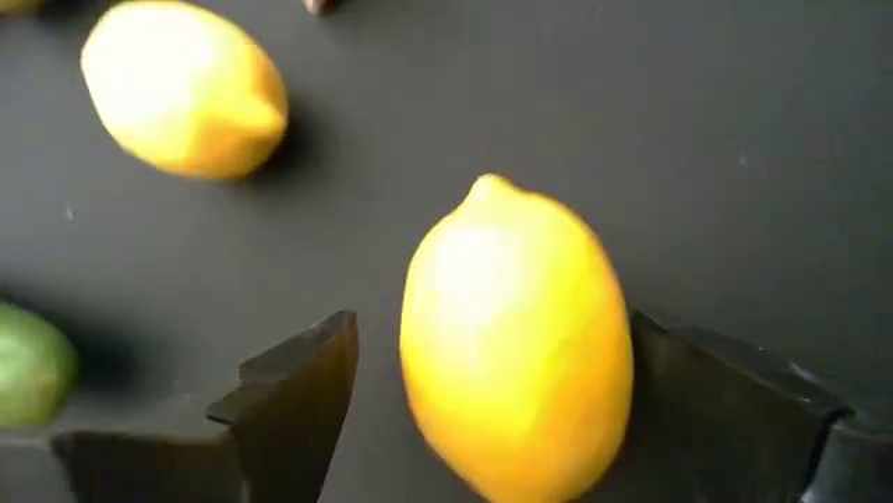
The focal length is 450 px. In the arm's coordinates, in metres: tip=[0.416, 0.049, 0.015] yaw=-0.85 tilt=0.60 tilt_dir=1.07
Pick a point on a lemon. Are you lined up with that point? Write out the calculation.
Lemon: pixel (515, 343)
Where the gripper would land, going straight down: (492, 335)
Offset right in the image ≈ 0.009 m
Offset up in the image ≈ -0.002 m
Image right, in the arm's axes = (cos(yaw), sin(yaw)) = (cos(-0.85), sin(-0.85)) = (0.660, -0.751)
Image up, in the arm's axes = (-sin(yaw), cos(yaw)) = (0.751, 0.660)
Move = offset right × image right + offset up × image up = 0.009 × (0.660, -0.751) + (-0.002) × (0.751, 0.660) = (0.004, -0.008) m
Target = tip + move = (0.416, 0.049) + (0.004, -0.008) = (0.420, 0.041) m
Distance to move = √(0.004² + (-0.008)²) = 0.009 m
Lined up (within 0.02 m)? 0.009 < 0.02, so yes
